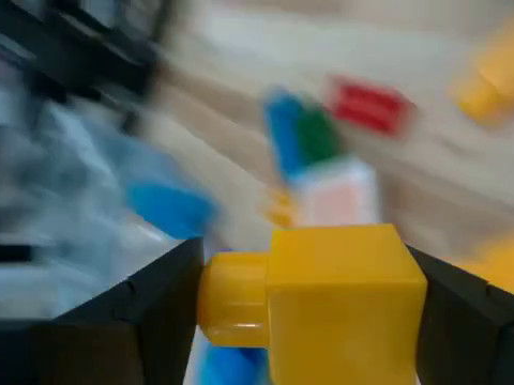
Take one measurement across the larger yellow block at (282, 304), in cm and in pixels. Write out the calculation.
Actual span ≈ 5.5 cm
Opposite edges: (200, 304), (422, 304)
Apparent span = 422 - 200 = 222 px
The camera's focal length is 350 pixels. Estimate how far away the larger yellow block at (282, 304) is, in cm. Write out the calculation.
Distance = focal length · actual span / apparent span = 350 · 5.5 / 222 = 8.7 cm
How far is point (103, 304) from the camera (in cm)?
6.4
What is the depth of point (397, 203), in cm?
27.0
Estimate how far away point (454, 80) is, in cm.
25.0
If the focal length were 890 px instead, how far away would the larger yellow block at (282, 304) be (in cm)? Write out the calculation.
Distance = focal length · actual span / apparent span = 890 · 5.5 / 222 = 22.0 cm
